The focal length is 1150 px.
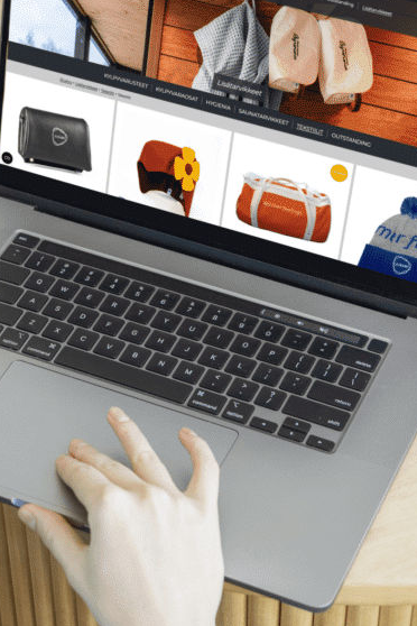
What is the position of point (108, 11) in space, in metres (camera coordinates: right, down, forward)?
(-0.09, -0.27, 1.04)

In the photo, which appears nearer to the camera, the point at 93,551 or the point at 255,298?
the point at 93,551

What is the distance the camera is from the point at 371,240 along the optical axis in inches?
40.6

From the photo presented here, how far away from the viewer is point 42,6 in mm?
1065

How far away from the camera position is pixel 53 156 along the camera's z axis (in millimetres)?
1110

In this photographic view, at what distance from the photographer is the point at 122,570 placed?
2.66 ft

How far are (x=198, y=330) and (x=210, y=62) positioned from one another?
238 mm

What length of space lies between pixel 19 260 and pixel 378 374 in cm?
35

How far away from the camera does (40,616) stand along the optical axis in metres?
1.12

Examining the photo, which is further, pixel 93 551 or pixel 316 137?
pixel 316 137

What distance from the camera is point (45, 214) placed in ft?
3.75

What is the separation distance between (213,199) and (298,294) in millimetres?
119

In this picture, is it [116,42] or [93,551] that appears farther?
[116,42]

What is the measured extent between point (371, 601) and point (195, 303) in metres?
0.32

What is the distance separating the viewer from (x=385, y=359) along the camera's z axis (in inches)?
39.7

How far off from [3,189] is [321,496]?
469 mm

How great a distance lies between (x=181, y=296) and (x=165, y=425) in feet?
0.49

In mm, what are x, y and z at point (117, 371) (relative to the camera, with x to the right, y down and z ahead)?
(-79, 51, 994)

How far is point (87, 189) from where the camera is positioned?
112 cm

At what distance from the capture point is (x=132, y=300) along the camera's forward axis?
3.45 feet

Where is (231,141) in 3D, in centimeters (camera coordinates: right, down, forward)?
(2, -16, 105)
